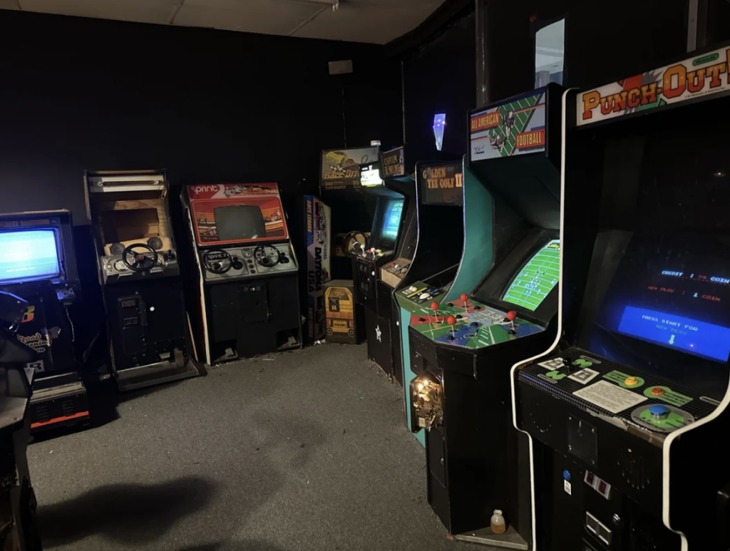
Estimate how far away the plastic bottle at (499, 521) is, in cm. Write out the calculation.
Endpoints: (497, 509), (497, 534)
Actual size ~ 10.4 cm
Apparent size = 534 - 509 = 25 px
Focal length ~ 480 px
Depth = focal length * actual size / apparent size = 480 * 10.4 / 25 = 199.7 cm
